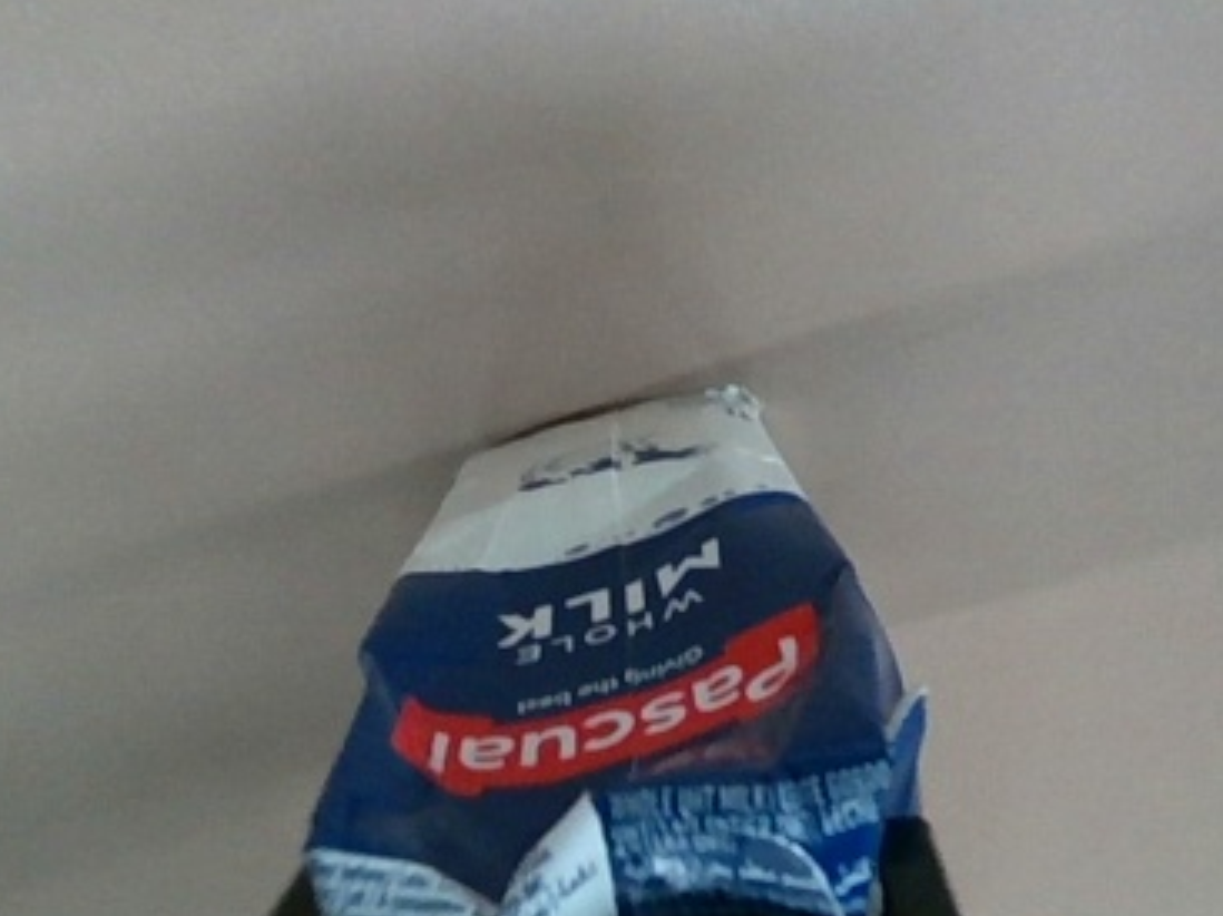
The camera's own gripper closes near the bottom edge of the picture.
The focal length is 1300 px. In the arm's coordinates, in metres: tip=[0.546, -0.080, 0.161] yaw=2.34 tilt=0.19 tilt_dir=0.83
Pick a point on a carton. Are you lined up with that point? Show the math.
Carton: at (626, 750)
Going straight down, the gripper lands at: (628, 874)
Gap right in the image ≈ 0.000 m
Gap up in the image ≈ 0.021 m
Image right, in the arm's axes = (cos(yaw), sin(yaw)) = (cos(2.34), sin(2.34)) = (-0.696, 0.718)
Image up, in the arm's axes = (-sin(yaw), cos(yaw)) = (-0.718, -0.696)
Move = gap right * image right + gap up * image up = 0.000 * (-0.696, 0.718) + 0.021 * (-0.718, -0.696) = (-0.015, -0.015) m
Goal = tip + move = (0.546, -0.080) + (-0.015, -0.015) = (0.531, -0.095) m
Length of the move = sqrt((-0.015)^2 + (-0.015)^2) = 0.021 m
Lined up (within 0.02 m)? 0.021 >= 0.02, so no
